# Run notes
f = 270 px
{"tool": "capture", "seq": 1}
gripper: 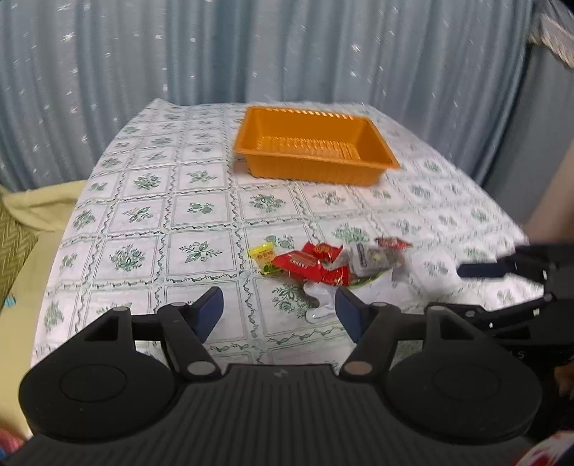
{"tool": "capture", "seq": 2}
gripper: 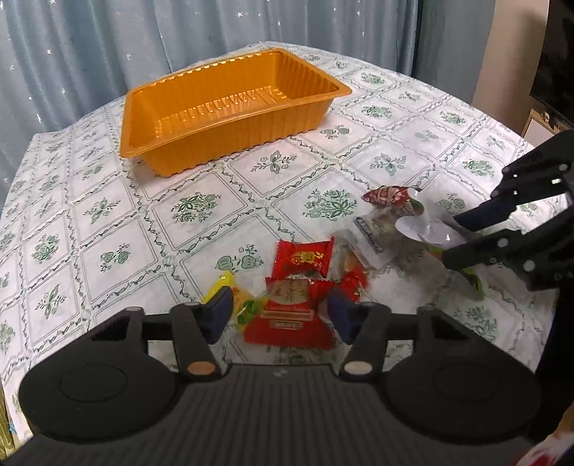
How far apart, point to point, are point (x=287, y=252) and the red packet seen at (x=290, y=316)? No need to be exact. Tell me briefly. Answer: Around 0.07 m.
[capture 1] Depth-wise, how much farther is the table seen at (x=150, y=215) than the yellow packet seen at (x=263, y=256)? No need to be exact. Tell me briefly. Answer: Around 0.05 m deeper.
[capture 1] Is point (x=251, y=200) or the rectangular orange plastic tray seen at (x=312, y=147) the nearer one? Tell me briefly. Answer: Point (x=251, y=200), by the look of it.
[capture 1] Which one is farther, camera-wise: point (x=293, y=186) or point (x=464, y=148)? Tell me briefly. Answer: Point (x=464, y=148), it's more distant.
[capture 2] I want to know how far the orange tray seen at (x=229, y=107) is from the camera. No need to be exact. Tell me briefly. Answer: I'd say 0.39 m.
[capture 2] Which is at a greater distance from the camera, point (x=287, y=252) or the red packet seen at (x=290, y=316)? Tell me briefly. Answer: That would be point (x=287, y=252).
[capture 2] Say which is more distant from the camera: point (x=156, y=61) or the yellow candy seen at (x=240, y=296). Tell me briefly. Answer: I think point (x=156, y=61).
